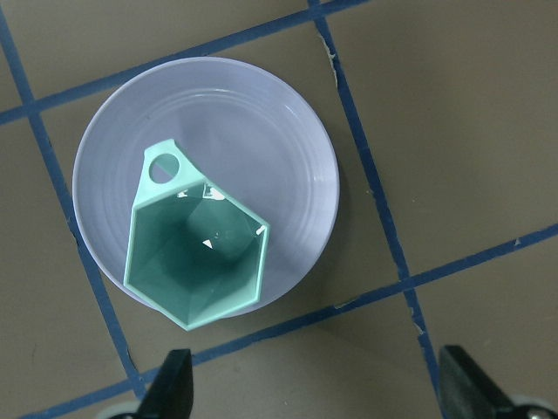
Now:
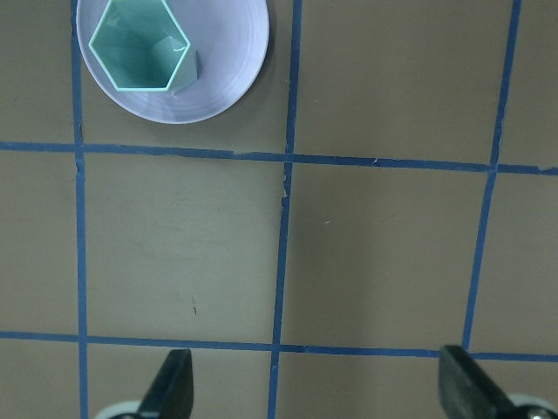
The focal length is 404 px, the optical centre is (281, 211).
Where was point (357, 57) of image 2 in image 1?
[444, 126]
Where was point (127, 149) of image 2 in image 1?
[199, 358]
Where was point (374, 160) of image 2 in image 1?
[515, 241]
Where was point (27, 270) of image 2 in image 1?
out of view
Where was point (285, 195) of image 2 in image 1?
[421, 333]
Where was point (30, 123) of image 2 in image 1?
[62, 376]
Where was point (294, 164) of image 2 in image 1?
[417, 289]
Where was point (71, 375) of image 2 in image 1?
out of view
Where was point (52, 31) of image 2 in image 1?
[51, 251]
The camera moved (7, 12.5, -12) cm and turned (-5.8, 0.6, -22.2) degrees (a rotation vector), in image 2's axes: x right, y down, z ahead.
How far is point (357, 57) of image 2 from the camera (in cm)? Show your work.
Same point in image 1: (444, 126)
Lens distortion: small
With the camera's turn undone = (444, 126) rotated by (5.8, -0.6, 22.2) degrees = (470, 153)
Disparity in x = 470 - 357 = 113 px
Pixels from centre = 470 - 281 = 189 px
Depth = (focal length · move right - pixels from centre · move ahead) / disparity = (404 · 7 - 189 · (-12)) / 113 = (2828 - (-2268)) / 113 = 5096 / 113 = 45.1 cm
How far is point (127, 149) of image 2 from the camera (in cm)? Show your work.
Same point in image 1: (199, 358)
Lens distortion: small
With the camera's turn undone = (199, 358) rotated by (5.8, -0.6, 22.2) degrees = (156, 273)
Disparity in y = 273 - 149 = 124 px
Pixels from centre = 273 - 211 = 62 px
Depth = (focal length · move down - pixels from centre · move ahead) / disparity = (404 · 12.5 - 62 · (-12)) / 124 = (5050 - (-744)) / 124 = 5794 / 124 = 46.7 cm
